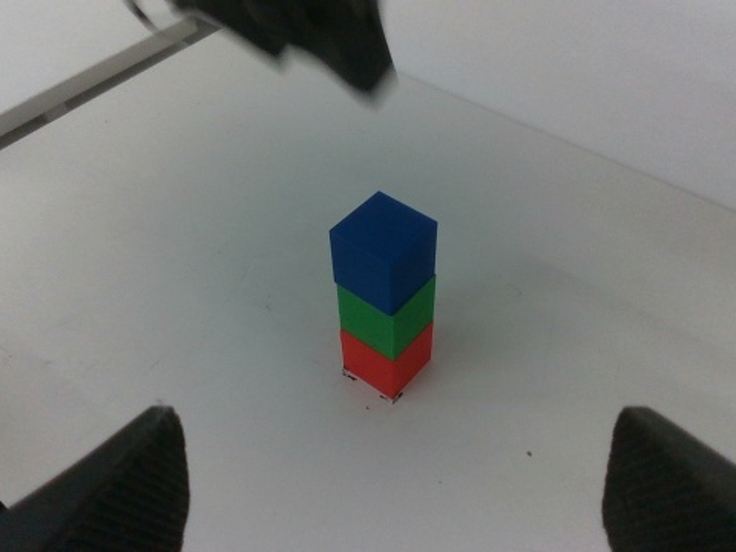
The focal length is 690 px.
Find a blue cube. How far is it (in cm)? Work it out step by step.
Location: (384, 238)
Opposite edges: (338, 222), (428, 278)
Apparent size = √((428 - 338)² + (278 - 222)²) = 106 px
Physical size ≈ 7.2 cm
Distance from the camera = focal length × physical size / apparent size = 690 × 7.2 / 106 = 46.9 cm
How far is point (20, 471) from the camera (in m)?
0.487
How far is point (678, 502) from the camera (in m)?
0.093
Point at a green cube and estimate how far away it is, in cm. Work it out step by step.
Location: (387, 331)
Opposite edges: (340, 325), (433, 316)
Apparent size = √((433 - 340)² + (325 - 316)²) = 93 px
Physical size ≈ 6.7 cm
Distance from the camera = focal length × physical size / apparent size = 690 × 6.7 / 93 = 49.7 cm
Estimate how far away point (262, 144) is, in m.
0.739
